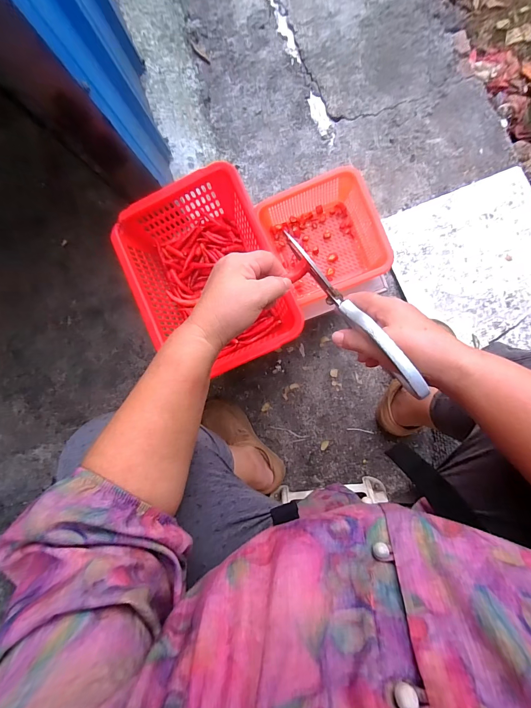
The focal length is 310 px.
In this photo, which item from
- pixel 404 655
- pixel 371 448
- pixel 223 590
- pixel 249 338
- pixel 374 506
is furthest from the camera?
pixel 371 448

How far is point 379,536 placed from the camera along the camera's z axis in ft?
0.734

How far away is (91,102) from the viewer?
395 millimetres

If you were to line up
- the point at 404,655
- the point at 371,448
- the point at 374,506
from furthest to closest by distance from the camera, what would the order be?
1. the point at 371,448
2. the point at 374,506
3. the point at 404,655

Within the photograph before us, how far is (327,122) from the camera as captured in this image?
775 mm

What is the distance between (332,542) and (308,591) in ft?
0.132

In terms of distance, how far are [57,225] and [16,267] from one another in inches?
6.29

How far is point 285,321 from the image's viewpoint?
52.3 cm

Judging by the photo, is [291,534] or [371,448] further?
[371,448]

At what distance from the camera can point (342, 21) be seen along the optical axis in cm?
78.5

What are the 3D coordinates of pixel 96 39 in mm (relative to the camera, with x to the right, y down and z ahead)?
(-268, -498, 493)

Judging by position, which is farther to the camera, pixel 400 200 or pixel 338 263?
pixel 400 200

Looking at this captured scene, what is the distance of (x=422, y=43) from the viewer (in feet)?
2.510

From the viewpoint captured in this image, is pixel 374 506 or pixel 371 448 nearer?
pixel 374 506

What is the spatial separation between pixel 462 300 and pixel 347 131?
499 millimetres

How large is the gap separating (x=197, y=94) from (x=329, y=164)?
0.388m

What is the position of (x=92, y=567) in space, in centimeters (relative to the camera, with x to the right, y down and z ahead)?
(-11.4, 14.1, 20.6)

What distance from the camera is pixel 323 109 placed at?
0.774 metres

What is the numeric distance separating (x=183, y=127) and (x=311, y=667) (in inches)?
37.82

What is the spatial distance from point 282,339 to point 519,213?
67.7 centimetres

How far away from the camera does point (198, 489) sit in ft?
1.185

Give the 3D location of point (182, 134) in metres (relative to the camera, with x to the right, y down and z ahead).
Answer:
(-0.202, -0.532, 0.756)

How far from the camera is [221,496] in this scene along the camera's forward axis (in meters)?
0.379
